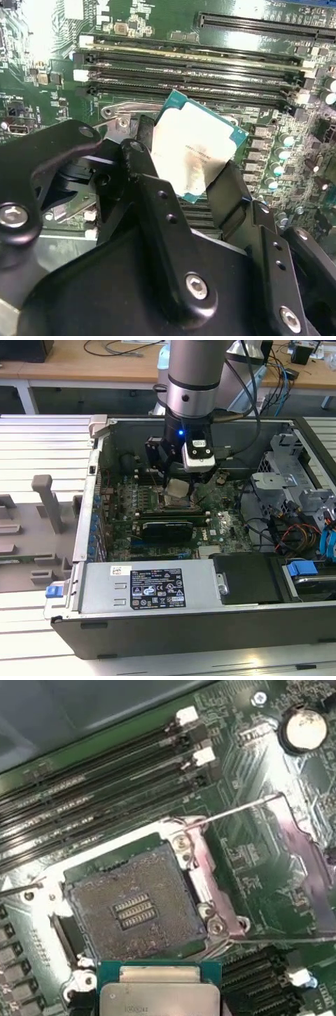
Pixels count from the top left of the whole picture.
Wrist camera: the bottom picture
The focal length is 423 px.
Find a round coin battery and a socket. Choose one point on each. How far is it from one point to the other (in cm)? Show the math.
Round coin battery: pixel (303, 727), depth ≈ 20.9 cm
Socket: pixel (132, 906), depth ≈ 21.6 cm
Difference in the image plane ≈ 12.4 cm
Depth difference = 21.6 - 20.9 = 0.7 cm
Straight-line distance = √(difference in the image plane² + depth difference²) = √(12.4² + 0.7²) = 12.4 cm
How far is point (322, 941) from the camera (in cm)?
21.9
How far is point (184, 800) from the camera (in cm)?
21.6
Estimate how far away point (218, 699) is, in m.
0.21
